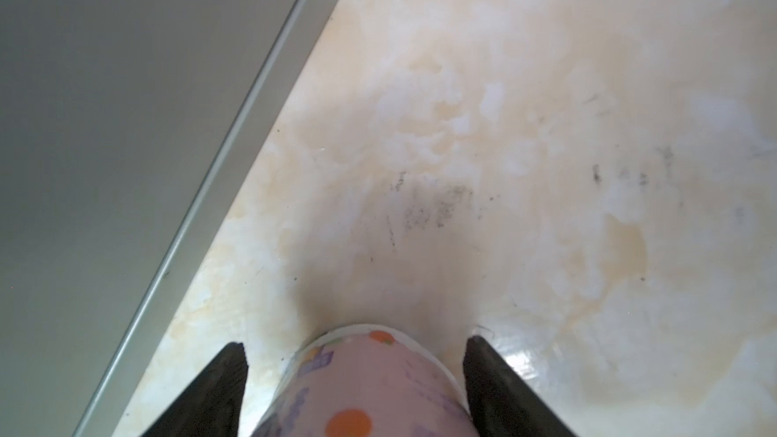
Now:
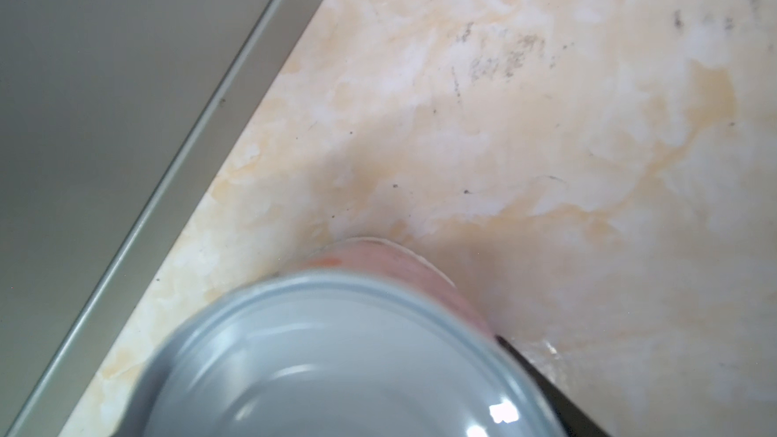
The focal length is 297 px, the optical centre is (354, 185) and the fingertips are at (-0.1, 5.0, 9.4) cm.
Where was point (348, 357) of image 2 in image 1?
out of view
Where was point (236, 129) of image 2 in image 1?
[190, 273]
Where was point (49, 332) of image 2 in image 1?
out of view
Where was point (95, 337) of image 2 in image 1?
out of view
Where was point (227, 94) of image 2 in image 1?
[179, 249]
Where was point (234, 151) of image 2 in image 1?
[188, 293]
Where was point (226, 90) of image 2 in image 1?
[178, 246]
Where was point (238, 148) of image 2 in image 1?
[192, 291]
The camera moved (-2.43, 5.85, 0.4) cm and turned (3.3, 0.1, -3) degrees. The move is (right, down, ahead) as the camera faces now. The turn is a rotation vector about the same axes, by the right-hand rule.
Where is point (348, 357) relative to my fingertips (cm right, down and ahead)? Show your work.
Match in image 1: out of view, so can't triangulate
Estimated depth ≈ 6.0 cm
Right of the camera ≈ -0.1 cm
Down from the camera ≈ 3.3 cm
Offset = (right, down, depth) - fingertips = (-0.1, 3.3, 6.0) - (-0.1, 5.0, 9.4) = (0.0, -1.7, -3.4) cm
Between the fingers? no
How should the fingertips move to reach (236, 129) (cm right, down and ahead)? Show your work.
Match in image 1: (190, 273)
Lens distortion: small
With the camera's turn undone = (190, 273) rotated by (-3.3, -0.1, 3) degrees = (181, 283)
Parallax in y = 283 - 129 = 154 px
Pixels from centre = 283 - 185 = 98 px
Depth = (focal length × move down - pixels from centre × move ahead) / parallax = (297 × 5.85 - 98 × 0.4) / 154 = (1737.45 - 39.2) / 154 = 1698.25 / 154 = 11.0 cm
Right of the camera ≈ -4.4 cm
Down from the camera ≈ -1.9 cm
Offset = (right, down, depth) - fingertips = (-4.4, -1.9, 11.0) - (-0.1, 5.0, 9.4) = (-4.3, -6.9, 1.6) cm
Between the fingers? no
